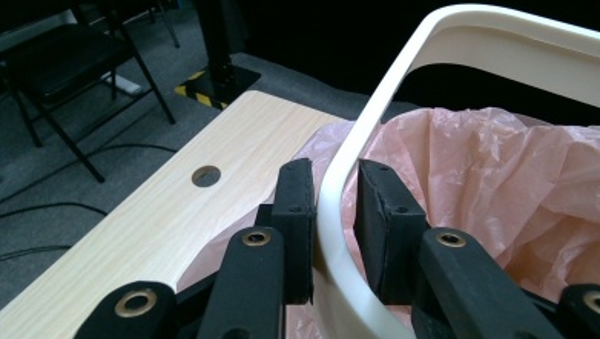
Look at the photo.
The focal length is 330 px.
Please determine how far apart the pink bag at pixel <519, 187> and the table at pixel <135, 241> are. Use inches. No need to be exact.
Answer: About 19 in.
Which one is closer up, the table at pixel <135, 241> or the point at <413, 144>?
Answer: The point at <413, 144>.
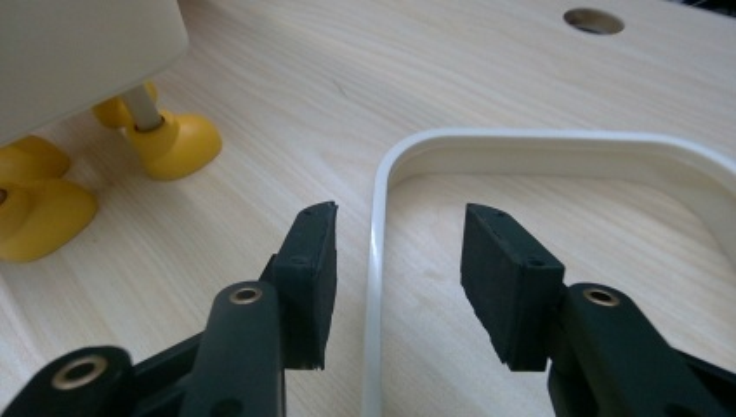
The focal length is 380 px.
Please determine how far apart the point at <568, 252> and the point at <438, 54> are. Use inches. No need to be exact.
Answer: About 7 in.
Which one is closer up, the point at <506, 280> or the point at <361, 101>?
Answer: The point at <506, 280>.
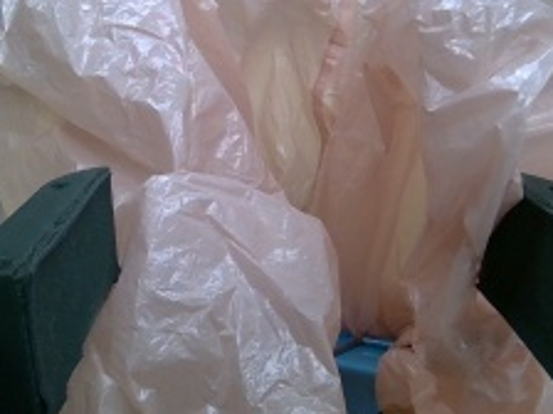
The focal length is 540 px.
Please determine how far apart the point at <253, 30> and the point at <213, 134> are. Use inches. No need to be exact.
Answer: About 3 in.
Which one is closer up, the point at <272, 107> or the point at <438, 257>?
Answer: The point at <438, 257>.
